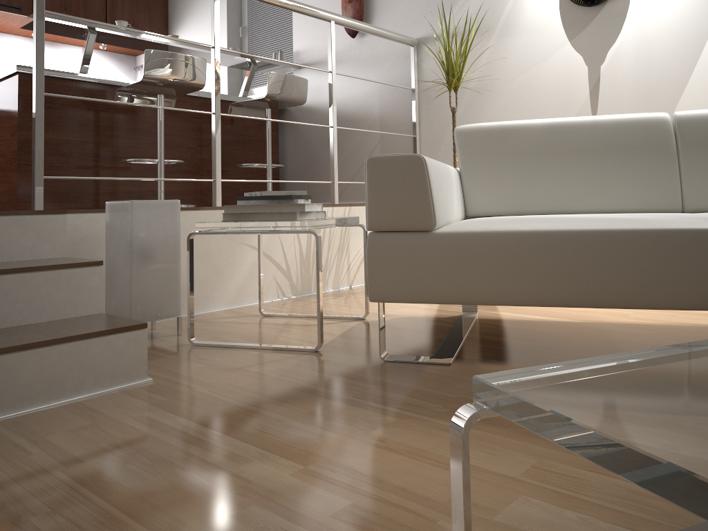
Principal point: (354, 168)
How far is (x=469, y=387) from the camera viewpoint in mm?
1461

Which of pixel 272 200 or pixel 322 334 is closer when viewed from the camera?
pixel 322 334

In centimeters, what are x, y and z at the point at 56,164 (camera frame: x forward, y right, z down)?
(340, -167, -2)

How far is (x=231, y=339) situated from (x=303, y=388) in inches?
24.9

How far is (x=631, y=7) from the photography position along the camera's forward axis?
3.00 metres

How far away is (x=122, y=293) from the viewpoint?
2.05m

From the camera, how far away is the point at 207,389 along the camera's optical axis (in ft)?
4.89

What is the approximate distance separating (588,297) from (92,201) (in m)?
2.97

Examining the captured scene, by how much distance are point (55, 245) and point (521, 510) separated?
5.21 feet

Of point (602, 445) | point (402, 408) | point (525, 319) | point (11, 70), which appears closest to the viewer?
point (602, 445)

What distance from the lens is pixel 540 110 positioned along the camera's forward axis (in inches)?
130

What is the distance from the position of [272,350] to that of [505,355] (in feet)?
2.31

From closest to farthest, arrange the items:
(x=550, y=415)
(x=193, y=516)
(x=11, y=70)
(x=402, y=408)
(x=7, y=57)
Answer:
(x=550, y=415) < (x=193, y=516) < (x=402, y=408) < (x=11, y=70) < (x=7, y=57)

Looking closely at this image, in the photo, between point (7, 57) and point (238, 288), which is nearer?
point (238, 288)

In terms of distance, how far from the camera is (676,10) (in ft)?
9.38

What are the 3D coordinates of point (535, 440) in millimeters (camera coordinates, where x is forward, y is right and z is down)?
(1128, 338, 507)

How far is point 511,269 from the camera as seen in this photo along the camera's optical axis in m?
1.49

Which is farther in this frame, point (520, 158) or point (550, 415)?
point (520, 158)

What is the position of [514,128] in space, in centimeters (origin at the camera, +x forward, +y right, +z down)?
(216, 57, -14)

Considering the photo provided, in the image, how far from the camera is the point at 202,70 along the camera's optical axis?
3435 millimetres

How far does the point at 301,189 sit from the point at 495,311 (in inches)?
92.5

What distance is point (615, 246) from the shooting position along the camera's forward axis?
1.42 m

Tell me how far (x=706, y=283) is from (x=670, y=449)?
1.05 metres
